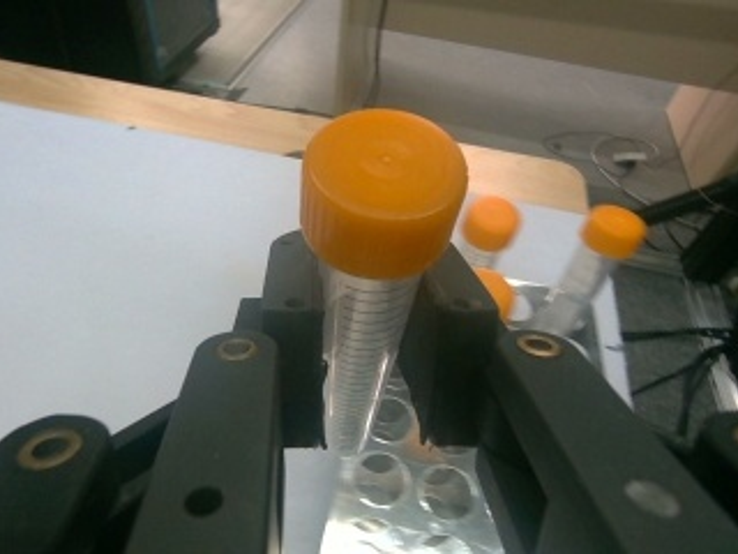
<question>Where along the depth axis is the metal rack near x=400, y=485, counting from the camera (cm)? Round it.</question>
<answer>18 cm, roughly.</answer>
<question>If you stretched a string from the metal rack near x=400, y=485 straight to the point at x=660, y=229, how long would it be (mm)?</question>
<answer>Approximately 1618 mm.</answer>
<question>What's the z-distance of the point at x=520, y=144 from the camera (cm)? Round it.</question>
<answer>177 cm.</answer>
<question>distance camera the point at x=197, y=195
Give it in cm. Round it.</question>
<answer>It's about 38 cm away.</answer>
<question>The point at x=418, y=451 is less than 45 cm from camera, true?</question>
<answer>yes</answer>
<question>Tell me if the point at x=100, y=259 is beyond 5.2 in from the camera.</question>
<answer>yes</answer>
